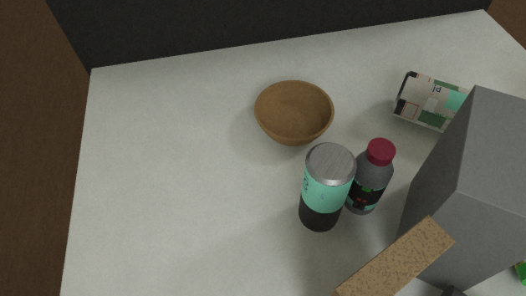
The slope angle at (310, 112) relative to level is 0 degrees.
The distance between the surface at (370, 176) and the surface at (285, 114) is 0.210 meters.
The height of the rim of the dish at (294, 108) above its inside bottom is 0.030 meters.
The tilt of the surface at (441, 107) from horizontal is 49 degrees.
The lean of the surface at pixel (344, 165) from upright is 90 degrees.
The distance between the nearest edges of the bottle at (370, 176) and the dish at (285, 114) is 0.077 meters.
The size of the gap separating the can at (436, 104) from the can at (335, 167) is 0.172 meters.
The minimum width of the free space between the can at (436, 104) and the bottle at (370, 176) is 0.126 meters.
